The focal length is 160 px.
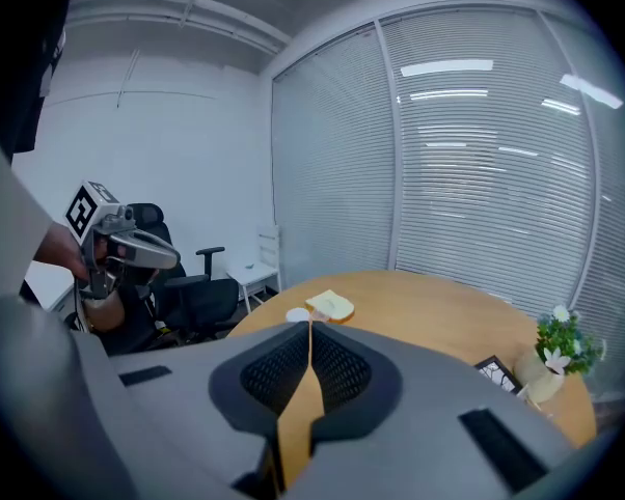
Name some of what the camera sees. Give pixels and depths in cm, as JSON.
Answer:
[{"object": "container", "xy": [296, 314], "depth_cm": 33.4}]

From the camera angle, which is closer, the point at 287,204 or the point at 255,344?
the point at 255,344

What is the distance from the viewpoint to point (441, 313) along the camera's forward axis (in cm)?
39.7

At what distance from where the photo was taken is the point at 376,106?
653mm

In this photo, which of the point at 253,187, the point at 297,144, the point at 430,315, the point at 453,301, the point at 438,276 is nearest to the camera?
the point at 430,315

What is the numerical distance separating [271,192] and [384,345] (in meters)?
1.53

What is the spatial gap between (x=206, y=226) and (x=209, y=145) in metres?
0.74

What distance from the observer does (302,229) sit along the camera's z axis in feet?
4.15

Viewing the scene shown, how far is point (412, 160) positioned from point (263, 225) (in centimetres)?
140.8

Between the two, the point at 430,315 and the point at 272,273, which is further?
the point at 272,273

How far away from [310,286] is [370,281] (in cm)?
25.4

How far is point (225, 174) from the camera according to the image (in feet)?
4.16

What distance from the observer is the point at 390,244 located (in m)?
0.81

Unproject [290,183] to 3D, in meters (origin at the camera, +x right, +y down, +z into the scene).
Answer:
(-0.188, -0.560, 1.239)

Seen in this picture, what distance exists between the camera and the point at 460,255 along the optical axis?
58.5 centimetres

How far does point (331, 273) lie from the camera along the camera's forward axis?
3.833 feet

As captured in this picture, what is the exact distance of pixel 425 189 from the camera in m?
0.64

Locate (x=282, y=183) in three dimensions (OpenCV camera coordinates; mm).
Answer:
(-261, -589, 1298)
